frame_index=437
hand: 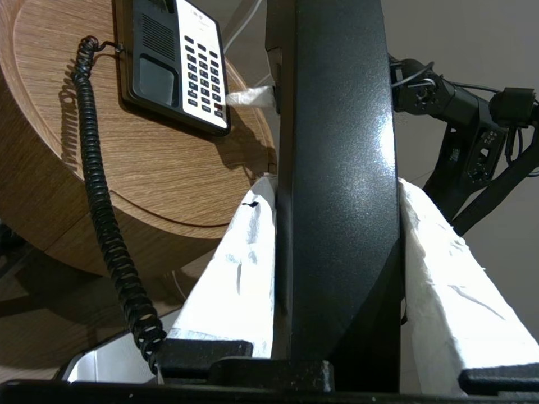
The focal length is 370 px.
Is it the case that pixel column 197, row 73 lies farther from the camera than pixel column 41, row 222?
yes
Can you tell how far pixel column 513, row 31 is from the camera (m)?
0.790
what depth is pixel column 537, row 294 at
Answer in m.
0.820
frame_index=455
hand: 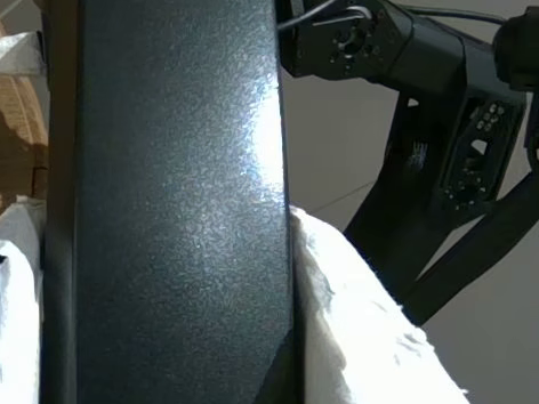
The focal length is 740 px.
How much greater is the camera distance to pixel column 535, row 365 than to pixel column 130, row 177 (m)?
0.873
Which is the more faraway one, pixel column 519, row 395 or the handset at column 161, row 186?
pixel column 519, row 395
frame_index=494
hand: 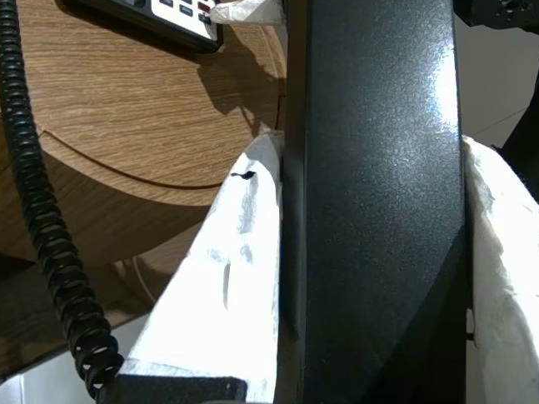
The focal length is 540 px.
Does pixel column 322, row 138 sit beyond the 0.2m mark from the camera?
no
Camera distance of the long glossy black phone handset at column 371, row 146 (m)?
0.099
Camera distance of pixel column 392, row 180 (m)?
0.097
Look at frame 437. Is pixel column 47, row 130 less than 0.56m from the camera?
yes
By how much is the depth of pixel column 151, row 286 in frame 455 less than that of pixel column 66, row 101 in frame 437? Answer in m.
0.307
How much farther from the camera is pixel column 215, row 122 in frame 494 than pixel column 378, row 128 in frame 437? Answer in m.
0.420
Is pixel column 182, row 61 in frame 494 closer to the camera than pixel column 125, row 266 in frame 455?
no
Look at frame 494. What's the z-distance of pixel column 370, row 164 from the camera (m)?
0.098
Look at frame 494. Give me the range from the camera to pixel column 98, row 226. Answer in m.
0.443
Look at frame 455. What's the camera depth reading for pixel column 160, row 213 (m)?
0.102
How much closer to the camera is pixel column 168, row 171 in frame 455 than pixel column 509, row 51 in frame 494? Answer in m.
0.804
